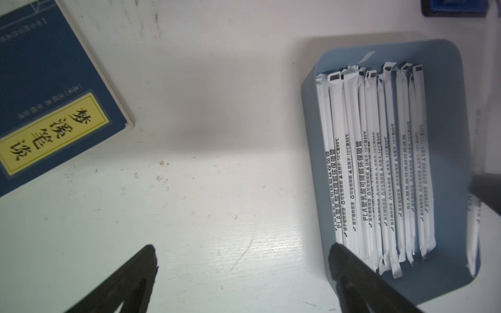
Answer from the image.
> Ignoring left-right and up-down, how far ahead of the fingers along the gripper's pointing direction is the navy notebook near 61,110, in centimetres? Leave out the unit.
9.9
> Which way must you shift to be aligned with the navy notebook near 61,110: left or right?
left
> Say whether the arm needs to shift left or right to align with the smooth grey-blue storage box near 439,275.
right
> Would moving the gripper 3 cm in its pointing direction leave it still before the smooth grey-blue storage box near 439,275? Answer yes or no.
Yes.
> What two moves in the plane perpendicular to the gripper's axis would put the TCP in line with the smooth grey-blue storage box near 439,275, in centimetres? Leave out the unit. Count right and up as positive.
[23.8, -13.6]
